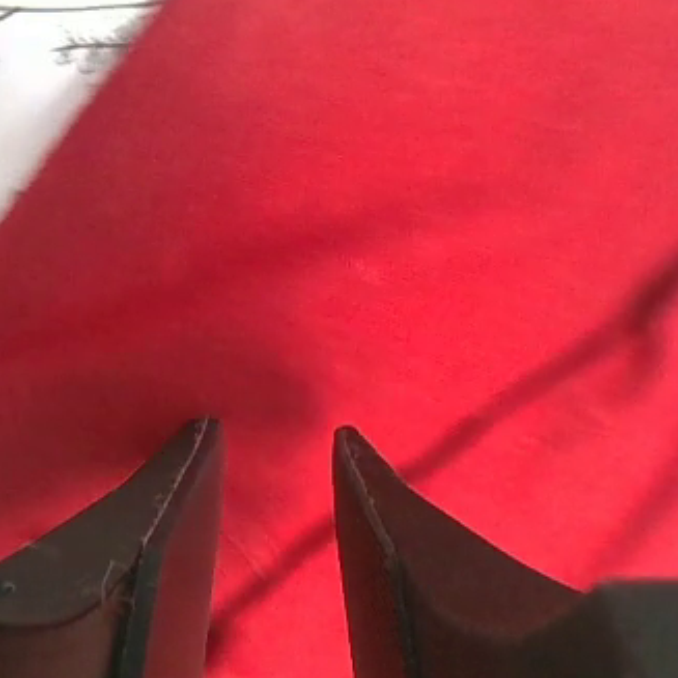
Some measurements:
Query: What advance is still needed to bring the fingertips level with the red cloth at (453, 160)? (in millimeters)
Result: 29mm
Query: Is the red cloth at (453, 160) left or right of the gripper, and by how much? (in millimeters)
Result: right 31mm
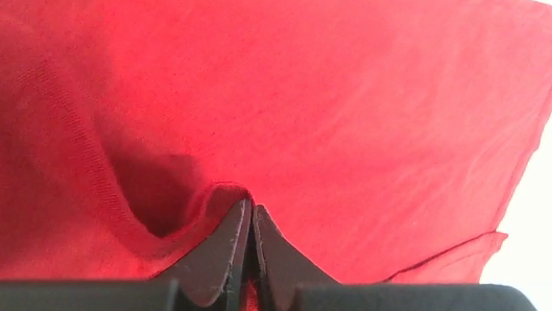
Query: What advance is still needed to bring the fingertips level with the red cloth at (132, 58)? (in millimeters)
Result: 27mm
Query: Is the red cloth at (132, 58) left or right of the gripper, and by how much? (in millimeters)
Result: left 37mm
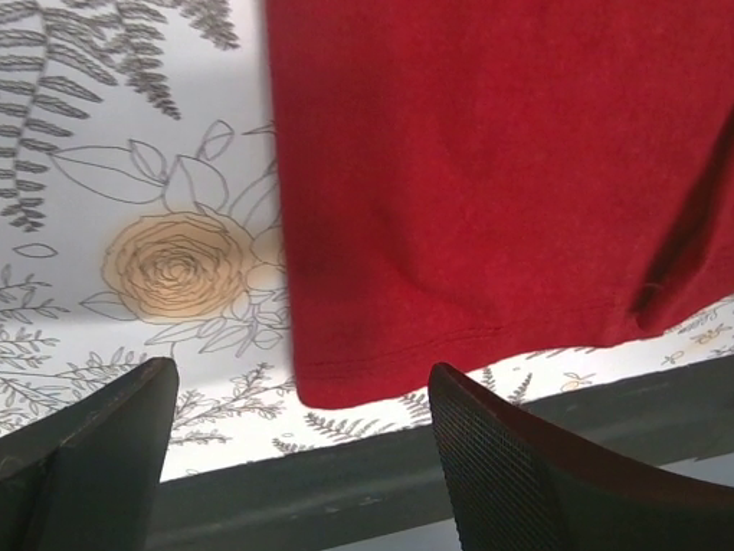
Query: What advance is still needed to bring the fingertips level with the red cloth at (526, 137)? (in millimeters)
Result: 42mm
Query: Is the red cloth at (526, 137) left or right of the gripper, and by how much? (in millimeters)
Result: right 58mm
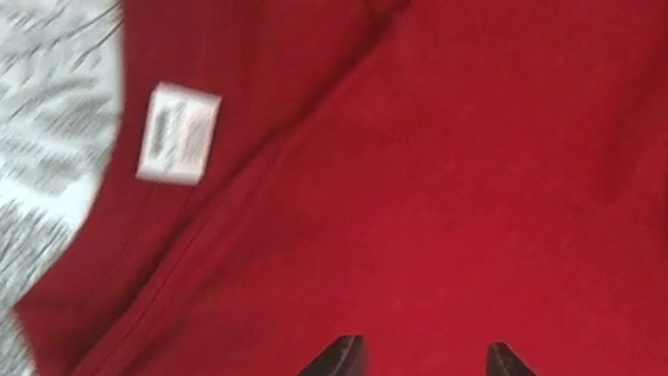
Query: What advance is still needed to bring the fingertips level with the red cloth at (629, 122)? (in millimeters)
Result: 110mm
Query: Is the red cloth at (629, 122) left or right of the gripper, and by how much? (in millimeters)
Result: right 73mm
